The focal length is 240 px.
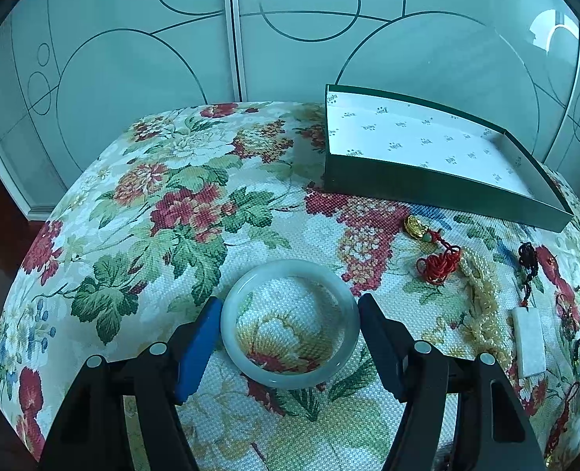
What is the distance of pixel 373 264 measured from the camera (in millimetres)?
145

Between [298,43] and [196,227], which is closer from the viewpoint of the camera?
[196,227]

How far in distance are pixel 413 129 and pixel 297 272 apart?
27.4 cm

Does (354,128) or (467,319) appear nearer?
(467,319)

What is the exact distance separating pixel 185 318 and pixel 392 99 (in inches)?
14.31

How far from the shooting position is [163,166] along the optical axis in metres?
0.226

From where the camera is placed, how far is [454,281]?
13.5 centimetres

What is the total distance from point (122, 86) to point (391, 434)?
2.032 feet

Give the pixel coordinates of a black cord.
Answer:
(528, 259)

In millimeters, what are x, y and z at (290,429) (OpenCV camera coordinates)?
(0, 91, 87)

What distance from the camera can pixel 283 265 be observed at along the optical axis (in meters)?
0.140

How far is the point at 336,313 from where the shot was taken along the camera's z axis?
0.126 meters

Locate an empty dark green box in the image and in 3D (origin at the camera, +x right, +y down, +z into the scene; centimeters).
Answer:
(437,188), at (11.7, -3.8, 16.3)

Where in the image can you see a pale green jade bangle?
(231, 322)

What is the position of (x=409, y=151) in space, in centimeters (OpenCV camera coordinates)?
(13.3, -9.5, 23.6)

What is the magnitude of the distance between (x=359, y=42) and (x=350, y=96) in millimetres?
105

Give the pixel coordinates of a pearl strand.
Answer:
(484, 310)

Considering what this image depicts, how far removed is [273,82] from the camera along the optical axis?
34.5 cm

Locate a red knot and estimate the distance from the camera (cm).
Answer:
(439, 268), 12.9 cm

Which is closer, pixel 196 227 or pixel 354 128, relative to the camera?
pixel 196 227

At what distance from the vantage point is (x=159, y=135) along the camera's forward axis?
0.920 feet

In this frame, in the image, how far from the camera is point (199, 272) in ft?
0.472
